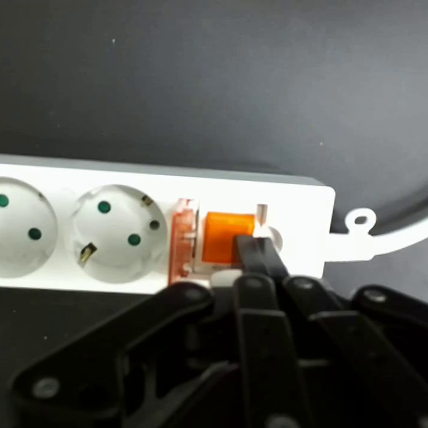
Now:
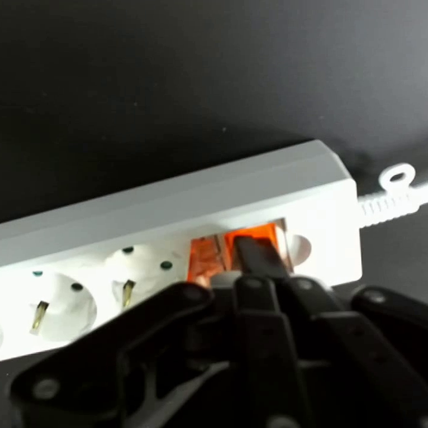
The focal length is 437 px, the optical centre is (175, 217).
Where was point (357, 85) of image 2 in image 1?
[237, 17]
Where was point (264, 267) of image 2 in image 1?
on the gripper
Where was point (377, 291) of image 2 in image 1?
on the gripper
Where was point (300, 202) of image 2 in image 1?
moved
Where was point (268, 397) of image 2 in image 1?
on the gripper
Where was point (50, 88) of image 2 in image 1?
out of view
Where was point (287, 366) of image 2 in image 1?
on the gripper
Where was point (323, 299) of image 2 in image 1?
on the gripper
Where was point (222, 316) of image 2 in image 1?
on the gripper
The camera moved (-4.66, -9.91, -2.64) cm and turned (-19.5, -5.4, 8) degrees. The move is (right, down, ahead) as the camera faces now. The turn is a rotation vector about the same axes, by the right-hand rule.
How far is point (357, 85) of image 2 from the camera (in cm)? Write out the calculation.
In image 1: (237, 17)
Lens distortion: small
With the camera's turn undone = (237, 17) rotated by (19.5, 5.4, -8) degrees = (253, -226)
Shift in y = -226 − 85 = -311 px
Pixels from centre = -226 − 217 = -443 px
Depth = (focal length × move down − pixels from centre × move ahead) ÷ shift = (437 × (-9.91) − (-443) × (-2.64)) ÷ (-311) = (-4330.67 − 1169.52) ÷ (-311) = -5500.19 ÷ (-311) = 17.7 cm
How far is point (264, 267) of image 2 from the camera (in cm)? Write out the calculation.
In image 1: it moves with the camera, so can't triangulate
Estimated depth ≈ 14.1 cm
